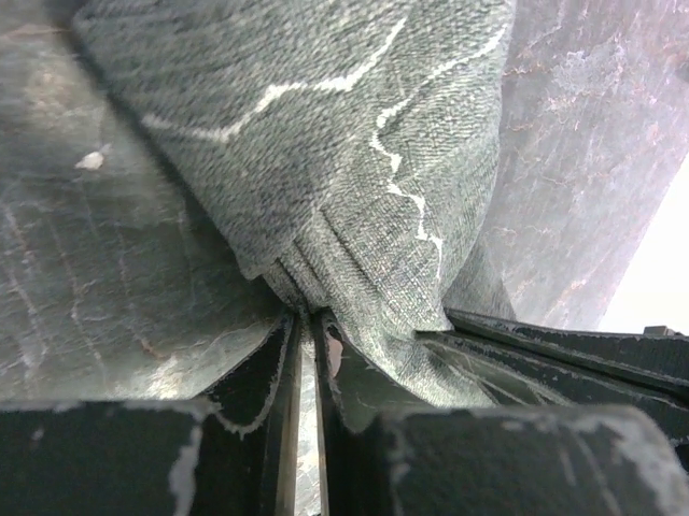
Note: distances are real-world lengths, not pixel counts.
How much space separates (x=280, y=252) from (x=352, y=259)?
24mm

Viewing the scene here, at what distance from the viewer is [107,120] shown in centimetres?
8.5

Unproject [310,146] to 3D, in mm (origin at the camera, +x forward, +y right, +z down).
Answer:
(96, -7, -23)

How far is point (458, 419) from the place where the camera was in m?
0.033

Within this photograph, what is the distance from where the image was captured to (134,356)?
0.111 meters

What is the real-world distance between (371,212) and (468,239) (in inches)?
1.96

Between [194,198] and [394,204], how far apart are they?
0.050 m

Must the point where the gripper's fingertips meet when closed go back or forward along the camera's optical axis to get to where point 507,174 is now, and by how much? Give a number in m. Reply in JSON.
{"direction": "forward", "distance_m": 0.083}

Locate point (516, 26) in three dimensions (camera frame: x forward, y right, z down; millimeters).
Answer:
(181, 65, -88)

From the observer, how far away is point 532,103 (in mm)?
220

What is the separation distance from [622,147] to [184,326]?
1.229 ft

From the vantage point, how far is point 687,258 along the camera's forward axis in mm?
651

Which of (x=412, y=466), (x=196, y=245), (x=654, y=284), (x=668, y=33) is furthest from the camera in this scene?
(x=654, y=284)

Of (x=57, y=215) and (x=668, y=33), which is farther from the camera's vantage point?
(x=668, y=33)

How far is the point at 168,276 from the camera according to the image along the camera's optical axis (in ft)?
0.360

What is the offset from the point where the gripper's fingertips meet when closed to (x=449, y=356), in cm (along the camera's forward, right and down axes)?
(1.6, 4.9, 1.5)

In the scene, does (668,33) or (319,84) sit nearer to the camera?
(319,84)

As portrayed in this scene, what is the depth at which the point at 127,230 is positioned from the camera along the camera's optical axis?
0.097 meters

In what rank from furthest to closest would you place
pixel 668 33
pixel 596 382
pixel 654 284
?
pixel 654 284 > pixel 668 33 > pixel 596 382

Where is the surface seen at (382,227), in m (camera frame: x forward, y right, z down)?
(0.123, 0.010, -0.008)

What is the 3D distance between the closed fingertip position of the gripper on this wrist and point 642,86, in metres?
0.327

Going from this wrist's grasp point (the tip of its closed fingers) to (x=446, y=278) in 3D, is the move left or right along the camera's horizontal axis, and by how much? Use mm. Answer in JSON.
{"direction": "right", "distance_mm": 45}

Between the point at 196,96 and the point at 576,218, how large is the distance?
34.0 cm

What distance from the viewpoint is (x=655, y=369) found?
0.444 feet

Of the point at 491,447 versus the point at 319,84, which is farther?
the point at 319,84

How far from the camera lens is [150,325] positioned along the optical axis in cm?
11.1
